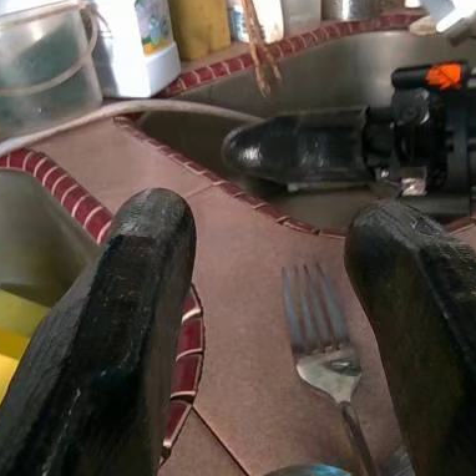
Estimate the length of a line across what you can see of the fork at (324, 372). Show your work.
Real span ~ 2.3 cm
Edges: (302, 378), (359, 365)
Span in pixels = sqrt((359 - 302)**2 + (378 - 365)**2) = 58 px
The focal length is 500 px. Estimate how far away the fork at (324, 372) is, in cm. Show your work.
Distance = focal length * real span / span in pixels = 500 * 2.3 / 58 = 19.8 cm
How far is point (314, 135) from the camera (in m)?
0.211
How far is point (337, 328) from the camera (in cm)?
20.8
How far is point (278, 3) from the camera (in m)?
0.577
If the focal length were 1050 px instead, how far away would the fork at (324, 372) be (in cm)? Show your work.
Distance = focal length * real span / span in pixels = 1050 * 2.3 / 58 = 41.6 cm
